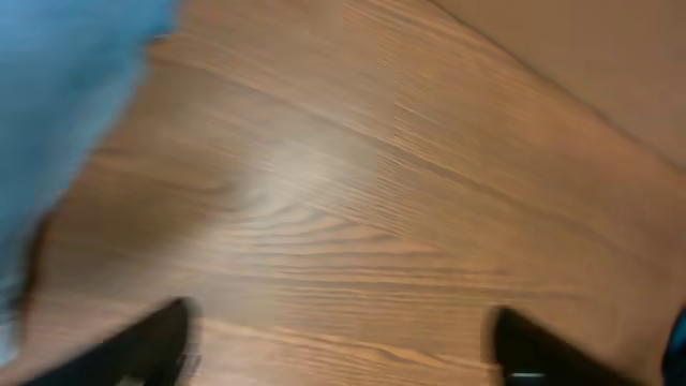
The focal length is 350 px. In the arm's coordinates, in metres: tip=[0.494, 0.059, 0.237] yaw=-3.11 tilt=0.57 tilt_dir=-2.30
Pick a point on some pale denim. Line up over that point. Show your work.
Pale denim: pixel (64, 107)
Going straight down, the gripper lands at: (236, 215)
Offset right in the picture ≈ -0.116 m
Offset up in the picture ≈ 0.083 m
Picture right, in the arm's axes = (cos(yaw), sin(yaw)) = (cos(-3.11), sin(-3.11)) = (-1.000, -0.032)
Picture up, in the arm's axes = (-sin(yaw), cos(yaw)) = (0.032, -1.000)
Move = offset right × picture right + offset up × picture up = -0.116 × (-1.000, -0.032) + 0.083 × (0.032, -1.000) = (0.119, -0.079) m
New position = tip + move = (0.494, 0.059) + (0.119, -0.079) = (0.613, -0.020) m
Length of the move = √(0.119² + (-0.079)²) = 0.143 m
Lined up before the move (within 0.02 m)? 0.143 ≥ 0.02, so no
